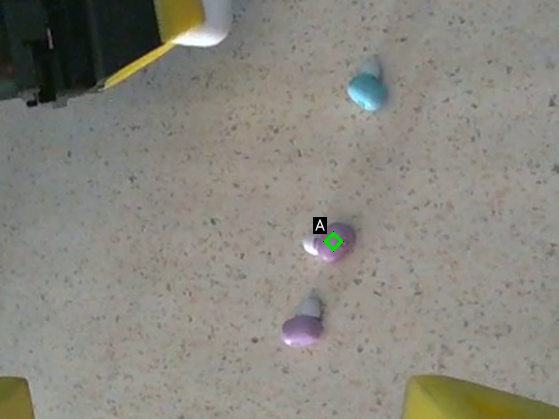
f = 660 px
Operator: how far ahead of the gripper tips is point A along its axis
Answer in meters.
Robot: around 0.224 metres
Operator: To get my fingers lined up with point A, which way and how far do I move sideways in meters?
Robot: right 0.064 metres
